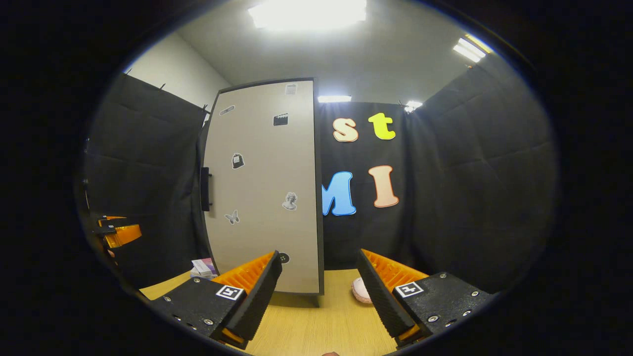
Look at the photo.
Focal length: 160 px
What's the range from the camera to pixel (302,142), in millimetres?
approximately 399 millimetres

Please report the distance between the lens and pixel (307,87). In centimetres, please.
approximately 42.0 centimetres

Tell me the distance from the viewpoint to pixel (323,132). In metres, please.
approximately 1.112 metres

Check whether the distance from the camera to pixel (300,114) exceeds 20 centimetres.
yes

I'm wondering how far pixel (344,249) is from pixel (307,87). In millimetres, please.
approximately 971 millimetres

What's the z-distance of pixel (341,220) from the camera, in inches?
approximately 36.9 inches

